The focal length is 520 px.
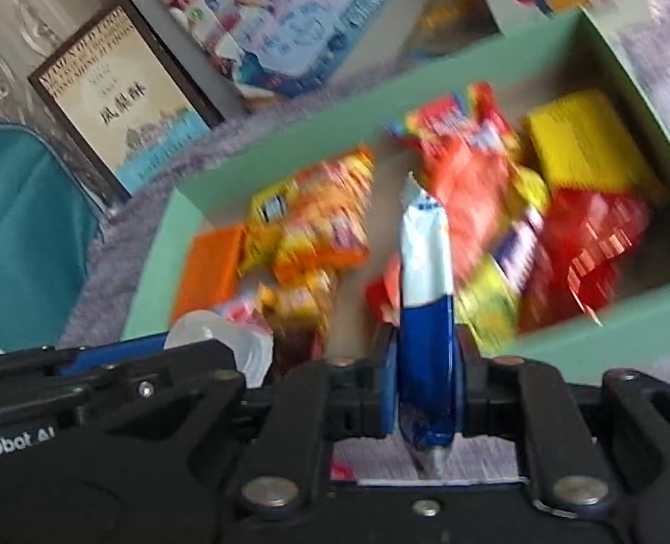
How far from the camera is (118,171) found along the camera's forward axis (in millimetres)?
649

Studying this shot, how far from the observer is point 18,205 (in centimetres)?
60.6

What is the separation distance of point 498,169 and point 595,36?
0.12 m

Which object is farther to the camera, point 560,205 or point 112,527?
point 560,205

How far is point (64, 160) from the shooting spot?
2.232 feet

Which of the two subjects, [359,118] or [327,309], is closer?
[327,309]

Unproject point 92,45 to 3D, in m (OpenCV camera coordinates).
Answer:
(-0.313, -0.264, 0.562)

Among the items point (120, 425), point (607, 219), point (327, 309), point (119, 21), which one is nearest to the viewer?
point (120, 425)

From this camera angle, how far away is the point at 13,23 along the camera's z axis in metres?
0.55

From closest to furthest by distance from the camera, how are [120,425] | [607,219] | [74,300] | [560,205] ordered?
[120,425], [607,219], [560,205], [74,300]

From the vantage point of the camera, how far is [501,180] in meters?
0.31

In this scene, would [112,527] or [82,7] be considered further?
[82,7]

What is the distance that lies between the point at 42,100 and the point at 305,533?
689 mm

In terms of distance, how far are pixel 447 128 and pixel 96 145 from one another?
19.03 inches

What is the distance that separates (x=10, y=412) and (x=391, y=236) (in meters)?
0.28

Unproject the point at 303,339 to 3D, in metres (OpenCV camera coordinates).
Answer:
(-0.019, 0.040, 0.313)

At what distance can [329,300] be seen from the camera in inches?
13.10

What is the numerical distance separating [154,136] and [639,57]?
0.56 metres

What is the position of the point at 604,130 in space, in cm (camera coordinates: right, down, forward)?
(16.0, -8.3, 27.7)

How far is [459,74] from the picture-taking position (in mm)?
360

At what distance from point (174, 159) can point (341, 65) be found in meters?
0.25

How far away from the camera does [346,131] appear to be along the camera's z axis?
40.6 cm

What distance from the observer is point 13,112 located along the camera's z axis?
62.6cm
